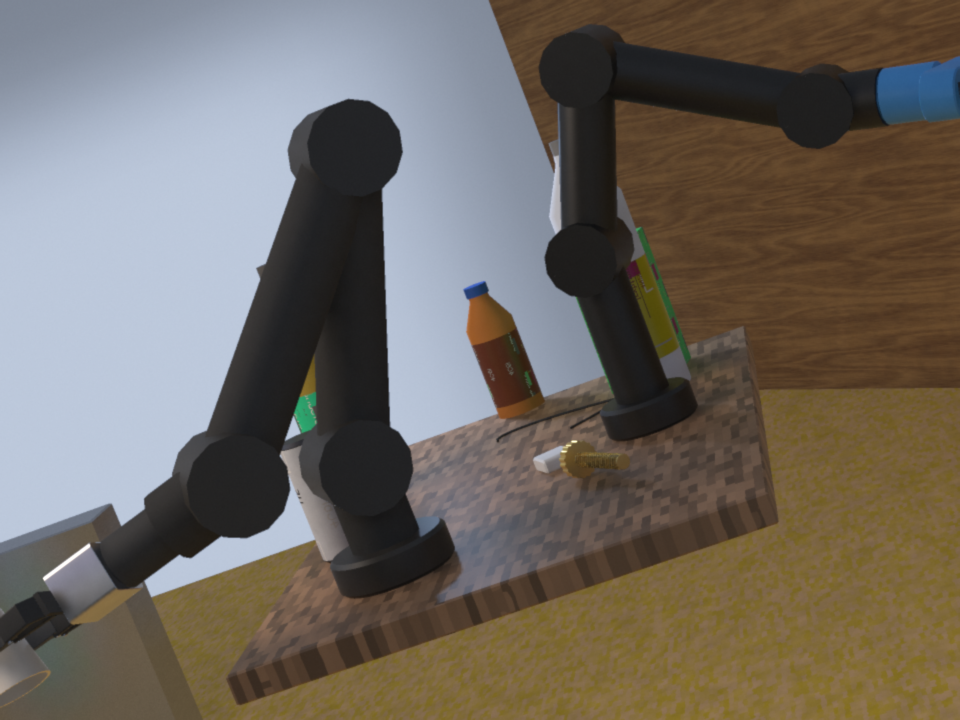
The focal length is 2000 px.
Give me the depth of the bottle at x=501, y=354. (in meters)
2.48

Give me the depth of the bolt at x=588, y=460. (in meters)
1.98

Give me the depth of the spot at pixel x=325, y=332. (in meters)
1.87

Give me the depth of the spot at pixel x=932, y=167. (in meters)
5.45

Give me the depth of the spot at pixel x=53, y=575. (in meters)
1.78

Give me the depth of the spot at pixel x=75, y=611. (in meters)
1.77

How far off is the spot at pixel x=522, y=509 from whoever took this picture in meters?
1.98

